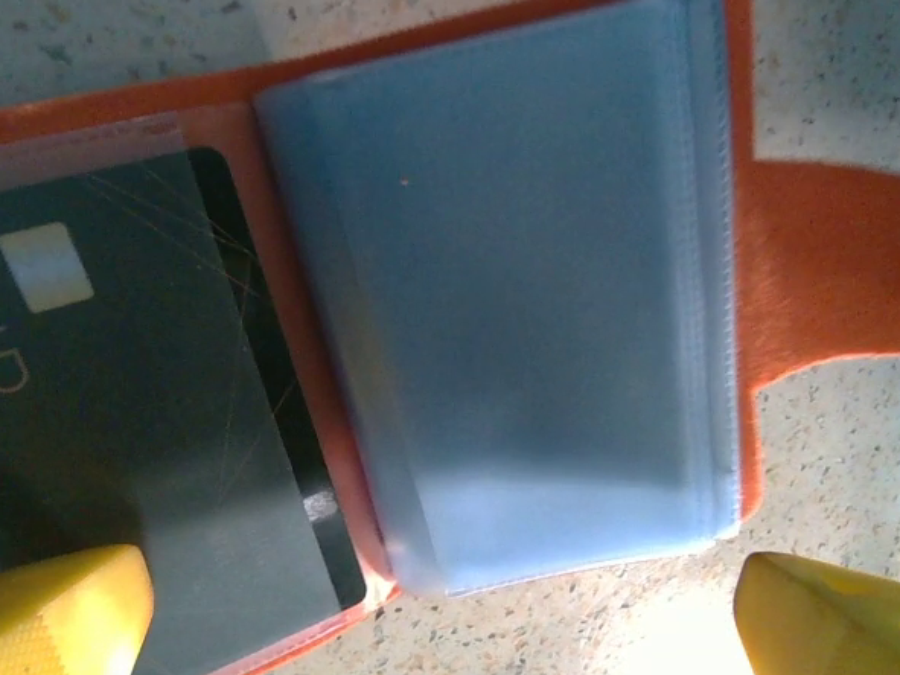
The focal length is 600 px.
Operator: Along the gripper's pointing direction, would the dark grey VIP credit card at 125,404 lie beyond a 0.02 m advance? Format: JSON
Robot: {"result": false}
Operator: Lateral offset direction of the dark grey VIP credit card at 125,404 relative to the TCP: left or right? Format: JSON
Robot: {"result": "left"}
